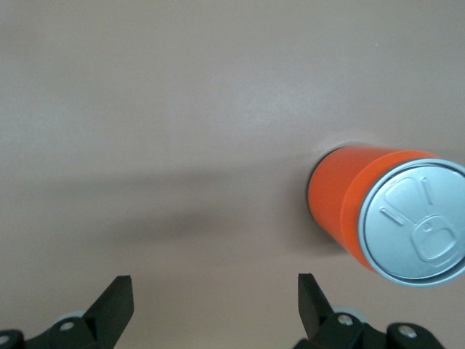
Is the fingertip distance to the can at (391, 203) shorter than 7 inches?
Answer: No
